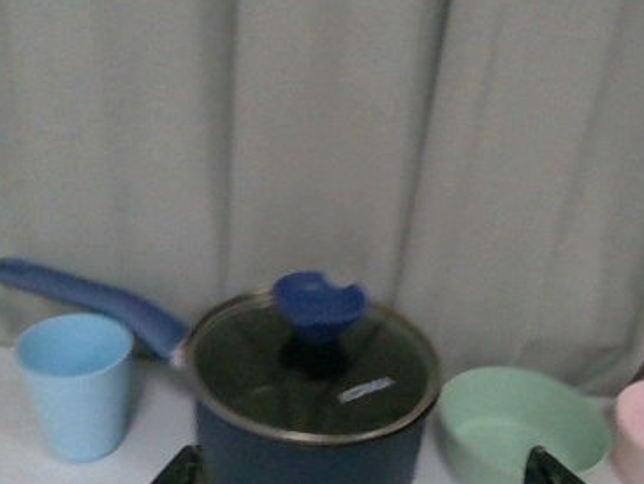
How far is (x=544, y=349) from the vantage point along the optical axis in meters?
0.571

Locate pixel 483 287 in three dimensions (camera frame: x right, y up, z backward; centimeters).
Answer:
(11.9, -3.5, -52.7)

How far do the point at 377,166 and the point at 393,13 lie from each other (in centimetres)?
9.9

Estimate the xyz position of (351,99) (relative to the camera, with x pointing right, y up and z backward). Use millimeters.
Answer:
(18, 89, -456)

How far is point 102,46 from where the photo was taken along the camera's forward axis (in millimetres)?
438

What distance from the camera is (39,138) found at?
0.465 metres

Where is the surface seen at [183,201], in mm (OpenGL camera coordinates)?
(-98, 28, -495)

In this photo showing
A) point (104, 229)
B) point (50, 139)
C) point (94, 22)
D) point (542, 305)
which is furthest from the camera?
point (542, 305)

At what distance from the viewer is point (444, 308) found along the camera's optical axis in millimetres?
539

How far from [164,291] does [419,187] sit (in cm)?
20.5

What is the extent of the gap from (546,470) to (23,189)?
1.544ft

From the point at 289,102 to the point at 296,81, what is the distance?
14 mm

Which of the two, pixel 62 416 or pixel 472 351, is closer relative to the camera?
pixel 62 416

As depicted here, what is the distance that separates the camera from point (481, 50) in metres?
0.431

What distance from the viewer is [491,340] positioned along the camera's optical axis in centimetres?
55.7

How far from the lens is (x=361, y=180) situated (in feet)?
1.596

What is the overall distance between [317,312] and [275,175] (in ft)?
0.341

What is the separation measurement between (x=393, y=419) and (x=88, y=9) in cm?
30.5

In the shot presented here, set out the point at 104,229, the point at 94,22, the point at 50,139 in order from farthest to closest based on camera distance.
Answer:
the point at 104,229 > the point at 50,139 > the point at 94,22

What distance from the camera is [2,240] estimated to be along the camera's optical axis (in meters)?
0.516

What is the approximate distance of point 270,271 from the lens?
0.521m

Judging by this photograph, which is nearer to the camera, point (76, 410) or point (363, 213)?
point (76, 410)
